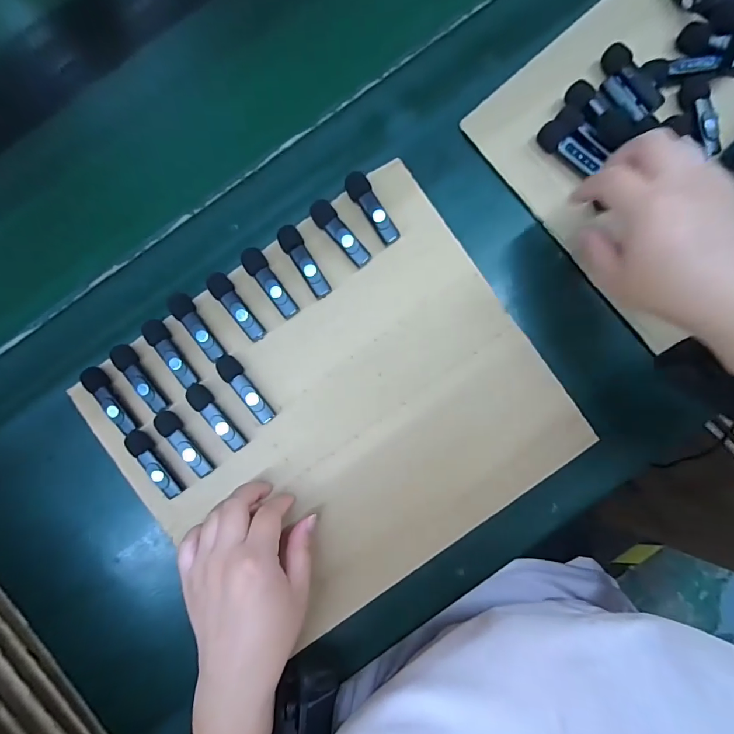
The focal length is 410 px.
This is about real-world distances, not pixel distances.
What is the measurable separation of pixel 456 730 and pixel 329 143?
1.467ft

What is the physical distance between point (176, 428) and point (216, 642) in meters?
0.167

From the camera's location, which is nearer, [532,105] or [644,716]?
[644,716]

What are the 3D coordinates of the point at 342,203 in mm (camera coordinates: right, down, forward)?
(-22, -134, 362)

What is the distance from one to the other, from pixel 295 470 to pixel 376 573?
0.112 metres

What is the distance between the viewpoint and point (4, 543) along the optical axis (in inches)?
13.27

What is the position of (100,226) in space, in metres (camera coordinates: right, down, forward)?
(-0.242, -0.123, 0.375)

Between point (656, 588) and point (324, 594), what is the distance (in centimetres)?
109.5

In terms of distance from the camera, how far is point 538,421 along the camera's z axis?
0.354 metres

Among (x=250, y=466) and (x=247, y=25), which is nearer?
(x=250, y=466)

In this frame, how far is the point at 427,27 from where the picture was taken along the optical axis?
408mm

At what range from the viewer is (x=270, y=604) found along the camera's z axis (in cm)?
25.5

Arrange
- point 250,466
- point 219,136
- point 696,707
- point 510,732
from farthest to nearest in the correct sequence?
point 219,136
point 250,466
point 510,732
point 696,707

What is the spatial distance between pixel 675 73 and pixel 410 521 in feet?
1.415

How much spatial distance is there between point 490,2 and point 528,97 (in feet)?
0.328

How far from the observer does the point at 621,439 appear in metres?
0.362

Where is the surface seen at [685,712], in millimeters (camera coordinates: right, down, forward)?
(146, 160, 179)

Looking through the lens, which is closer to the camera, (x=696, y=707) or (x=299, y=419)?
(x=696, y=707)

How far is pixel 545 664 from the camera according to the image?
225mm

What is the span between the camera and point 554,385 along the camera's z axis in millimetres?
357

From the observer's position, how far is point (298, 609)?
272 millimetres

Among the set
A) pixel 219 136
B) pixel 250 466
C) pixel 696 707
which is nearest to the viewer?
pixel 696 707

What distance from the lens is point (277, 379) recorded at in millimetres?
352
